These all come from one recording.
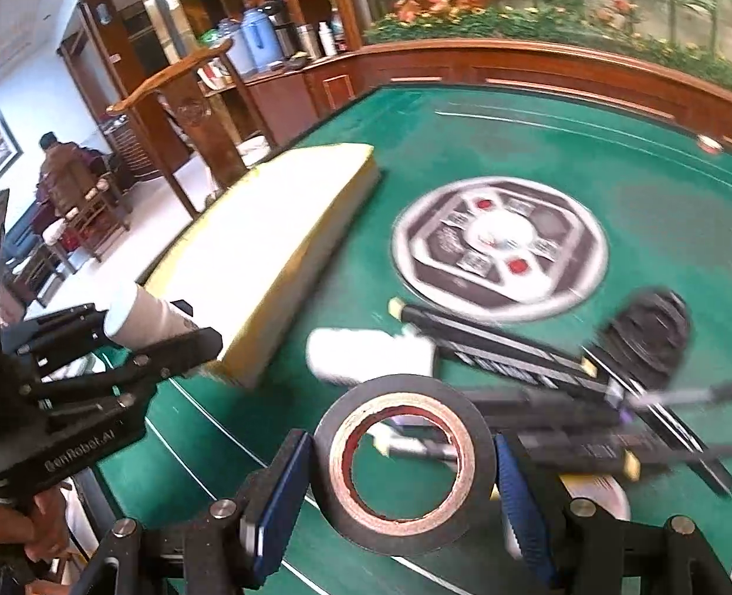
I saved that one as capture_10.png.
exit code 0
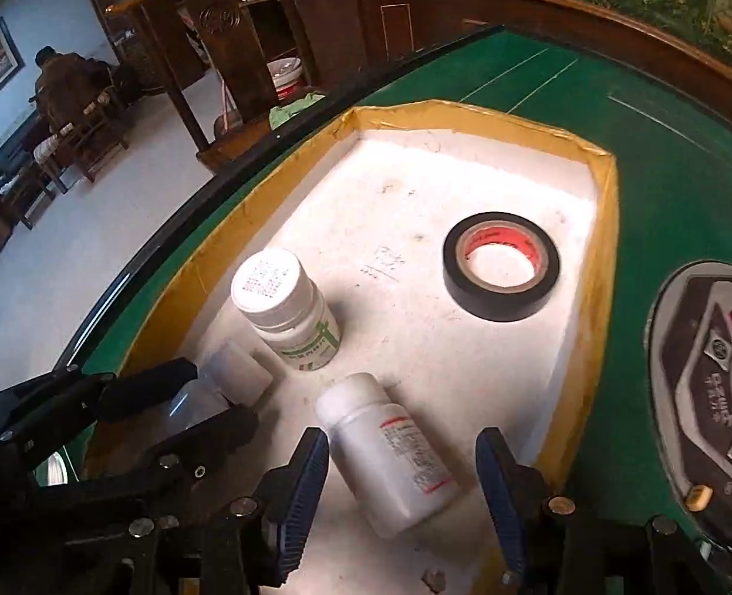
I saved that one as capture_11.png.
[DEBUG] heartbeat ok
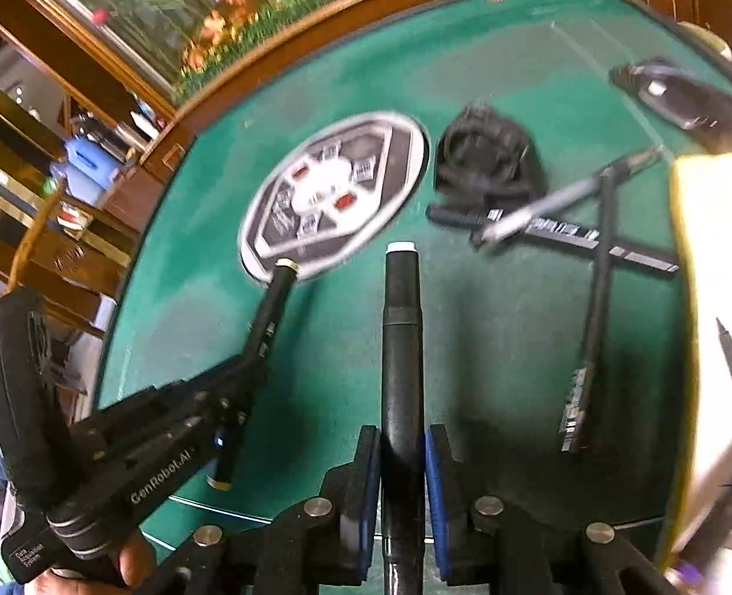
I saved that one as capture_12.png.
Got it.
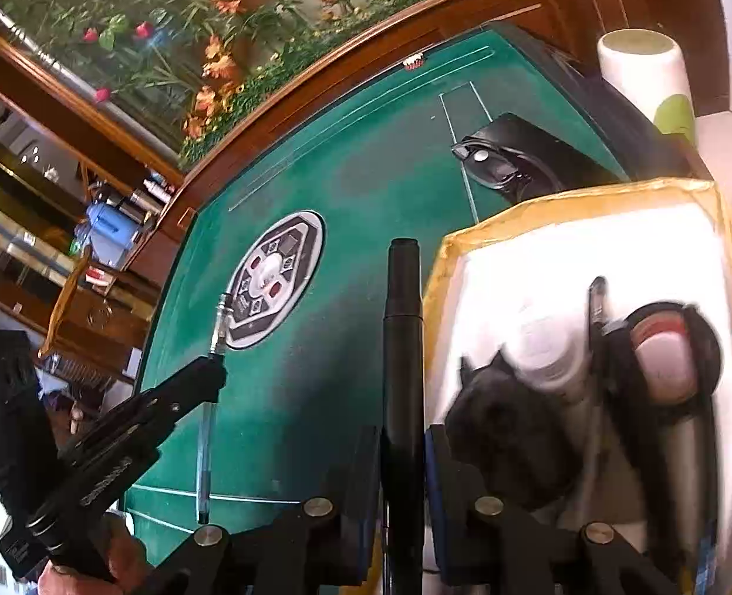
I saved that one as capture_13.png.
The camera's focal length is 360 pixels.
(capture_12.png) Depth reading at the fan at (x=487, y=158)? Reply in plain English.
In camera coordinates, the fan at (x=487, y=158) has a depth of 16.6 centimeters.

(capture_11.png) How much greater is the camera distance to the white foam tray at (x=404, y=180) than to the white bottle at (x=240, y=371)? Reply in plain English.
Taking the white bottle at (x=240, y=371) as the reference, the white foam tray at (x=404, y=180) is farther away by 7.7 centimeters.

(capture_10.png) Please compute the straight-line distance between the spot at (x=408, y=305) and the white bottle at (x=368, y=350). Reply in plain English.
The 3D distance between the spot at (x=408, y=305) and the white bottle at (x=368, y=350) comes to 5.4 centimeters.

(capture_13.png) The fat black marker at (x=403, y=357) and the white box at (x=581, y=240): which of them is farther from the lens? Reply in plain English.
Between the white box at (x=581, y=240) and the fat black marker at (x=403, y=357), the one that lies farther from the camera is the white box.

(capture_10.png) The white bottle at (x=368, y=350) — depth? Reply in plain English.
Seen from the camera, the white bottle at (x=368, y=350) lies at a depth of 22.2 centimeters.

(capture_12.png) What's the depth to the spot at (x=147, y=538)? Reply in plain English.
The z-distance from the camera to the spot at (x=147, y=538) is 23.7 centimeters.

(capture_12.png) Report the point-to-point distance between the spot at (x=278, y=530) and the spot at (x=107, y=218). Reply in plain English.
The estimated distance from the spot at (x=107, y=218) to the spot at (x=278, y=530) is 136.2 centimeters.

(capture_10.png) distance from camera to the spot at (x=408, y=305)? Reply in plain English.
The spot at (x=408, y=305) appears at a camera distance of 25.8 centimeters.

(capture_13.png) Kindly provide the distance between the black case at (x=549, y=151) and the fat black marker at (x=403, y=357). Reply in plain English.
The black case at (x=549, y=151) and the fat black marker at (x=403, y=357) are 22.8 centimeters apart.

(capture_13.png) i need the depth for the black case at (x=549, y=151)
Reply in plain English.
From the lens, the black case at (x=549, y=151) is about 24.6 centimeters away.

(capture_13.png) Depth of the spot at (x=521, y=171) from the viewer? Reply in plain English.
The depth at the spot at (x=521, y=171) is 24.8 centimeters.

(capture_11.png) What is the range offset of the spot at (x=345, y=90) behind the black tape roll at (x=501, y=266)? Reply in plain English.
Seen from the camera, the spot at (x=345, y=90) lies further off than the black tape roll at (x=501, y=266) by about 13.8 centimeters.

